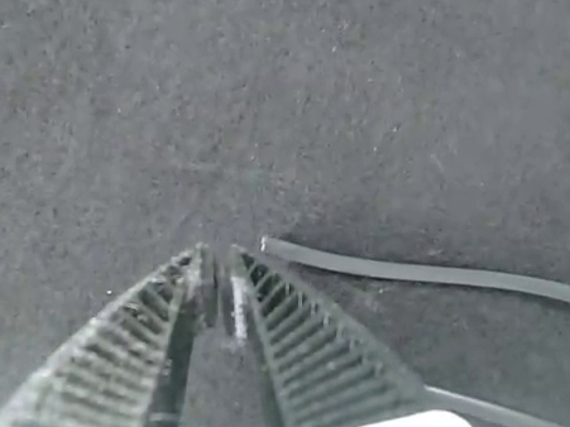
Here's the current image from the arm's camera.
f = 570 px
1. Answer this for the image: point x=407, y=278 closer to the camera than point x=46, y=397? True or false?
false
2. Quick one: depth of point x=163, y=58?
6 inches
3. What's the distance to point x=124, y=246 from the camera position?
6 inches
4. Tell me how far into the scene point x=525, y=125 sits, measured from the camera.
6 inches
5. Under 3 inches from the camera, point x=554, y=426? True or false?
false
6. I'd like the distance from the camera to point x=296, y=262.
6 inches
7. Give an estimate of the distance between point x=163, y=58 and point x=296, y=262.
3 inches
